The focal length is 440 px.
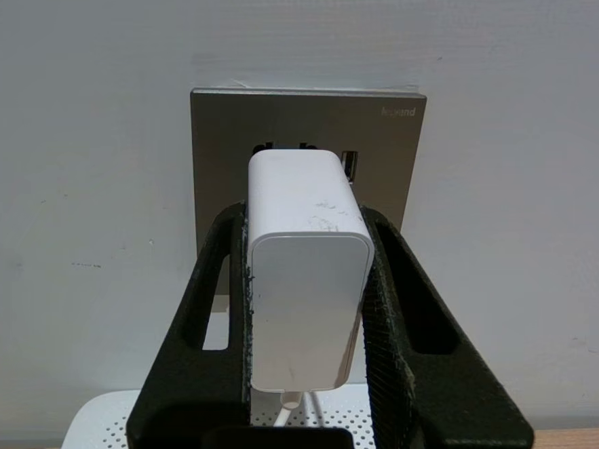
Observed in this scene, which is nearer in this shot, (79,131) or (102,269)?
(79,131)

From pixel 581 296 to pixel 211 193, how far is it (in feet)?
0.645

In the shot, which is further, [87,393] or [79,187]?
[87,393]

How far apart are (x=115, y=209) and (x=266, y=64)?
0.287 feet

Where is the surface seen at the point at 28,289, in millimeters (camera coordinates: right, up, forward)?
(-128, -31, 196)

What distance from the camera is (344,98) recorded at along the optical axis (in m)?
0.169

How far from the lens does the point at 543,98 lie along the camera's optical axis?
18.6cm

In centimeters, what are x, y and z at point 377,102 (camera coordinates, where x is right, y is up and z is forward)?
(2.9, 4.6, 17.1)

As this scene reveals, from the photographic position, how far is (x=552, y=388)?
0.265m

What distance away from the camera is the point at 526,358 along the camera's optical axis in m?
0.251

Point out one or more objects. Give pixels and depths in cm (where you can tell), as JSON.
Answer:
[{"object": "adapter", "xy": [303, 285]}, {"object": "wall socket", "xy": [229, 123], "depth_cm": 16.7}]

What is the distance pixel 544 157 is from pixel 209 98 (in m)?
0.144

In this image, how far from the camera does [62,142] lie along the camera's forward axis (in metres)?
0.169

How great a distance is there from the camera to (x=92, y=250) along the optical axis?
0.191 meters

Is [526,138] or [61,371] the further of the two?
[61,371]

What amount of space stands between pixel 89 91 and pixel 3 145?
43 mm

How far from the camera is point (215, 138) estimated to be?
169 millimetres

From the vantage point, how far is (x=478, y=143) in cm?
19.1
